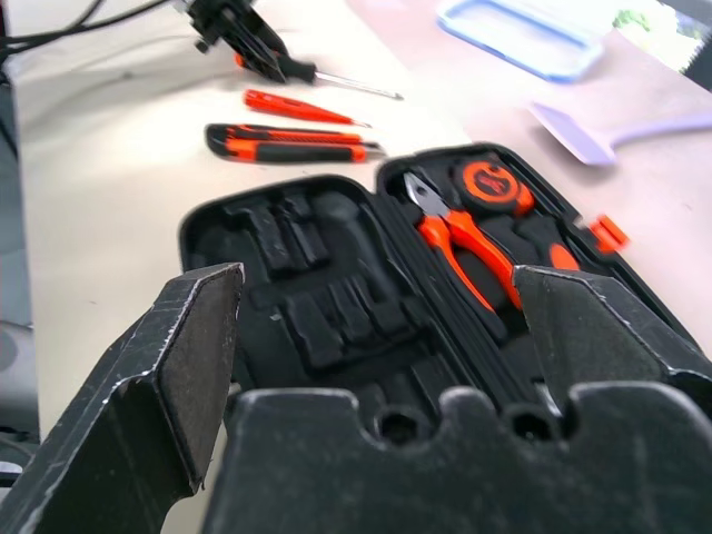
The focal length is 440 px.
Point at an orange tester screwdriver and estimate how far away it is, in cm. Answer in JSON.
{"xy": [265, 102], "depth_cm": 40.6}
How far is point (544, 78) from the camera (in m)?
0.50
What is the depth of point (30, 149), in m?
0.35
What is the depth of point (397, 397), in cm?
24.3
